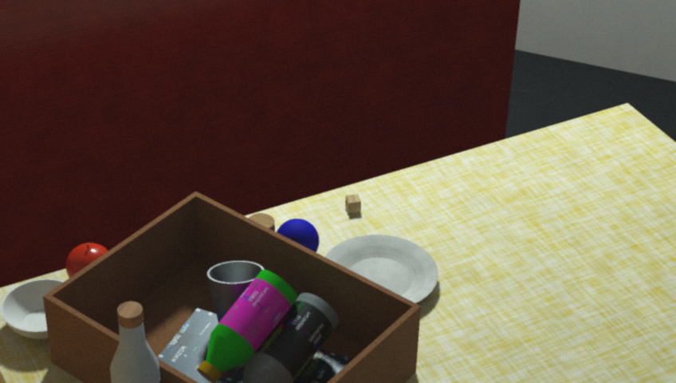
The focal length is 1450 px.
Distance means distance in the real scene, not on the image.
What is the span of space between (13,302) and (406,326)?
1.861ft

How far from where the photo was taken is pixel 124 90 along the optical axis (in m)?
2.47

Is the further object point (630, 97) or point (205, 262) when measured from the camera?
point (630, 97)

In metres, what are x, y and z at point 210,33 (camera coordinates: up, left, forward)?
(0.272, 0.220, 2.493)

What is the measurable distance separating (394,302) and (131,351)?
37.6cm

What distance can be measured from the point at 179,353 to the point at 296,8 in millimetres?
808

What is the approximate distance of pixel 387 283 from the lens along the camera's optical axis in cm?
213.5

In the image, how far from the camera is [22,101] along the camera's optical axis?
2.39m

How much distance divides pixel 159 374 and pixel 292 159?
1.00 meters

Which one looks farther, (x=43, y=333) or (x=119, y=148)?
(x=119, y=148)

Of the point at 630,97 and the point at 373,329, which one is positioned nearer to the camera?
the point at 373,329

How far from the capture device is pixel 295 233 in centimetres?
213.3

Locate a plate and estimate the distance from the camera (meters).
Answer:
(389, 263), 2.172 meters

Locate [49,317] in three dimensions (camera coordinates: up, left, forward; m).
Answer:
(-0.167, 0.385, 1.936)

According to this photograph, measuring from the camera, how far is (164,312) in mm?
2075

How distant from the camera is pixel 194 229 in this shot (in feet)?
7.00

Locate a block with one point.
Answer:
(353, 203)

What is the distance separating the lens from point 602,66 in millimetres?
4301

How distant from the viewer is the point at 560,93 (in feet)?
13.71
